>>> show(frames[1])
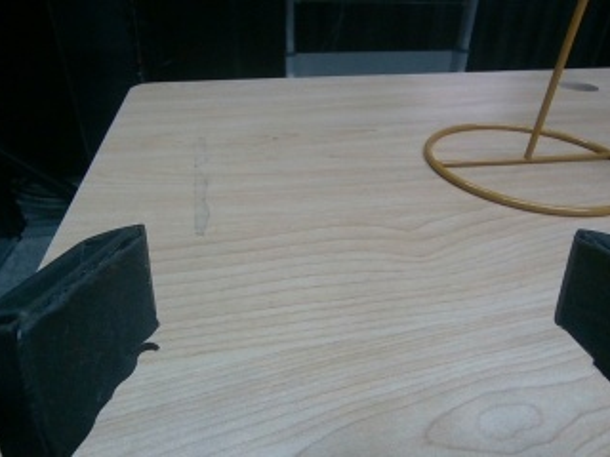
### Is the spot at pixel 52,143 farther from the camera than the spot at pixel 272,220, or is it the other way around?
the spot at pixel 52,143

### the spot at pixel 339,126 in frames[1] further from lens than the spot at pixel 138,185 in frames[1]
yes

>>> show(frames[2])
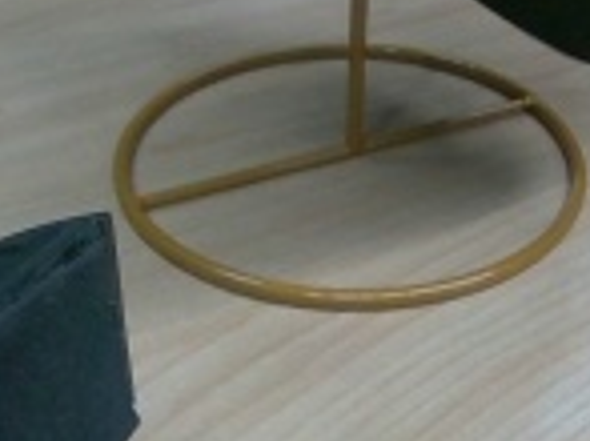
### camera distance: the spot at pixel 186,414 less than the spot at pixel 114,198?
yes

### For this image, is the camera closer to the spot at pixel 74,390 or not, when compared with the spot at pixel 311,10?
yes

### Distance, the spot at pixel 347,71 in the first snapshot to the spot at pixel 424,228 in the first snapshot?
about 167.5 centimetres

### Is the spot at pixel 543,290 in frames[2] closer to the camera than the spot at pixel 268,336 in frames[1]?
no

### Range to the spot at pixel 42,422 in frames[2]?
about 8.0 centimetres

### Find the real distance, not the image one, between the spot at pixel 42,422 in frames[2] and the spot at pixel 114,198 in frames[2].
about 21.8 centimetres

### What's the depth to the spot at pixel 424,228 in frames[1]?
about 24.6 centimetres

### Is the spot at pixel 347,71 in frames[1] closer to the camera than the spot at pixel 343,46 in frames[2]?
no

